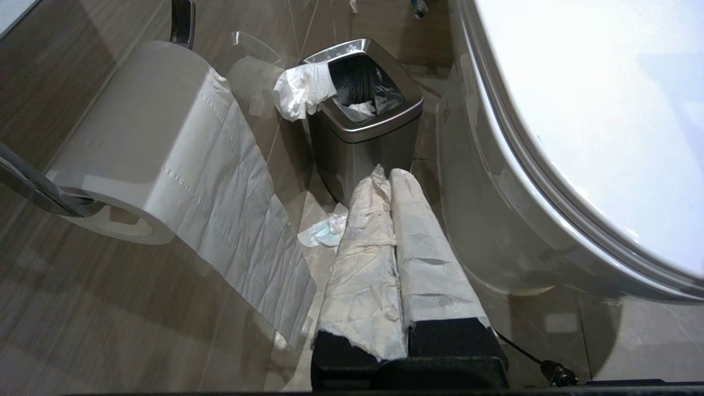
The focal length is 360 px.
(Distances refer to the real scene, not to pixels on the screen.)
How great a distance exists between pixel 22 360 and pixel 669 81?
2.079ft

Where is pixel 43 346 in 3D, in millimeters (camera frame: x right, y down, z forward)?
(-191, 89, 222)

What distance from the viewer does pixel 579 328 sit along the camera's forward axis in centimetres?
67.3

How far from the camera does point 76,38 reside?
226mm

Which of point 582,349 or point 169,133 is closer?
point 169,133

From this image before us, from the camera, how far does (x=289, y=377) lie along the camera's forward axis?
0.67 m

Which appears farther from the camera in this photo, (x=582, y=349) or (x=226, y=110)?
(x=582, y=349)

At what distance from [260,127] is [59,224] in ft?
1.18

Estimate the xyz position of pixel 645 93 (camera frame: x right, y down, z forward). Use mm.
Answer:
(332, -122, 395)

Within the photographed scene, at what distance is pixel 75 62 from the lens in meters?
0.23

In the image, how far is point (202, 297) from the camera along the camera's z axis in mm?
425

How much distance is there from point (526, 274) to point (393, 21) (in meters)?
0.78

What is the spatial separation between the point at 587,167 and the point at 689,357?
0.58 meters

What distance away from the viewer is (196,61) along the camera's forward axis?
8.43 inches

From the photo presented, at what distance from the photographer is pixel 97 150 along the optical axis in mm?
168

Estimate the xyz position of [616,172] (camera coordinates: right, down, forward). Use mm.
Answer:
(264, -30, 348)

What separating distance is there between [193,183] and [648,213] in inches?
15.24

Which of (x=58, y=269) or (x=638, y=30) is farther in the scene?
(x=638, y=30)

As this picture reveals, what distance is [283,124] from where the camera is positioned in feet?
2.20

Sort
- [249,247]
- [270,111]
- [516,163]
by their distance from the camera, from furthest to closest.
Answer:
[270,111] → [516,163] → [249,247]

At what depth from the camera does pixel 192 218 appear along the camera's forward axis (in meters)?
0.20

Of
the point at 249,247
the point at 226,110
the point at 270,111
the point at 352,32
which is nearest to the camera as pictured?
the point at 226,110

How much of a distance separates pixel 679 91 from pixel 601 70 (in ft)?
0.27
